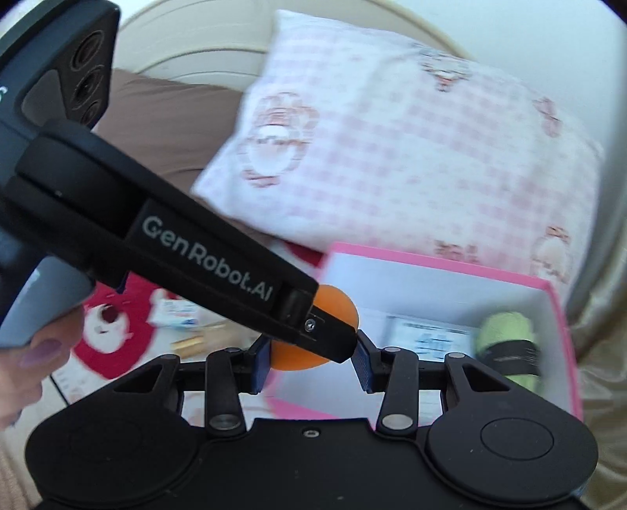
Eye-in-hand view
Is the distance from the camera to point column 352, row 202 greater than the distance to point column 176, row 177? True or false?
False
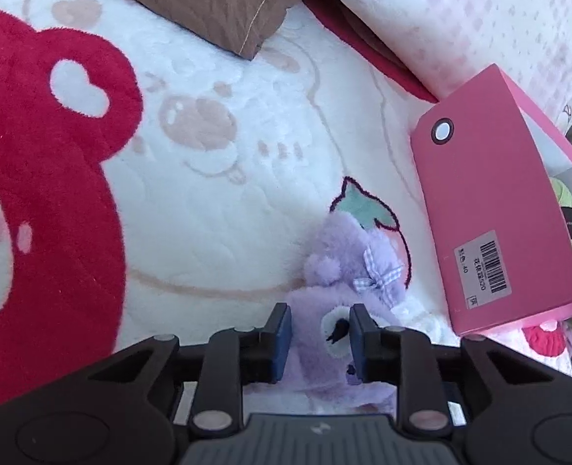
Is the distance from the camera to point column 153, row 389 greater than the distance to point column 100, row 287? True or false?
False
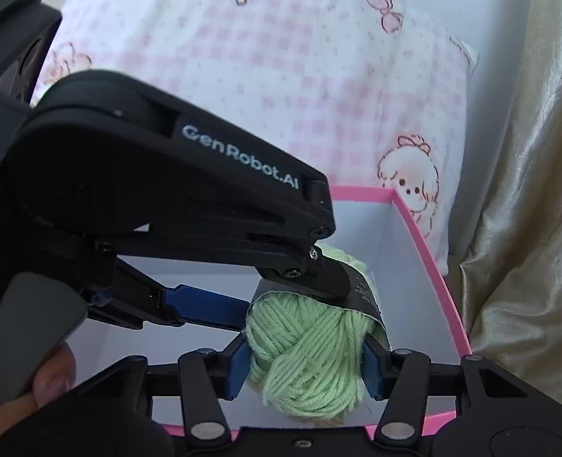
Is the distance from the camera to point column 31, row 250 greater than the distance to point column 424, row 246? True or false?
False
